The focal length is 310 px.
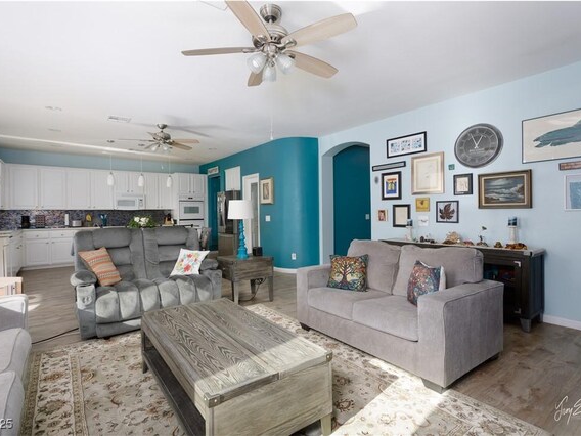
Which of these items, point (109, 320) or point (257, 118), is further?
point (257, 118)

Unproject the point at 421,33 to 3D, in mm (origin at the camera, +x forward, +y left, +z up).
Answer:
(2525, -1065, 1501)

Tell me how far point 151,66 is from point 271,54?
1475mm

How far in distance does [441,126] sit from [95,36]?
4.01 meters

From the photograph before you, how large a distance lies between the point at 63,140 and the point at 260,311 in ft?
17.8

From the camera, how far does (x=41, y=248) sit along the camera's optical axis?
659 centimetres

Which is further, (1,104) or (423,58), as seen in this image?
(1,104)

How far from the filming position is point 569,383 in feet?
7.16

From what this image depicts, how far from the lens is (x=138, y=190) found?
26.2 feet

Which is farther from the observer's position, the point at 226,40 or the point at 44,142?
the point at 44,142

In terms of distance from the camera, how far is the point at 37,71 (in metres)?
3.01

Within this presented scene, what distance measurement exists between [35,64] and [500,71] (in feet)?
15.3

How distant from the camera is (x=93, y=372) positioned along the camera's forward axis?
90.3 inches

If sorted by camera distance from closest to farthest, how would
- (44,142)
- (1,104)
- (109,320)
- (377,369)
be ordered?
1. (377,369)
2. (109,320)
3. (1,104)
4. (44,142)

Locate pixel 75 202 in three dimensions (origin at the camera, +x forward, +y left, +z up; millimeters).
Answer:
(7144, 5123, 375)

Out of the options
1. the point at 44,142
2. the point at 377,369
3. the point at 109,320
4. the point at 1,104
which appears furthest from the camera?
the point at 44,142

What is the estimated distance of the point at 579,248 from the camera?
10.3 ft

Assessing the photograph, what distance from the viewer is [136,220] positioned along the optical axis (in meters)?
4.64

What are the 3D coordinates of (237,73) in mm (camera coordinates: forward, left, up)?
(3179, 553, 1506)

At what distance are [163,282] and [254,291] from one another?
57.2 inches

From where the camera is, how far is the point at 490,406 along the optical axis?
191 cm

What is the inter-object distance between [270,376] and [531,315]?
9.85 feet

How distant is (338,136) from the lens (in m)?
5.72
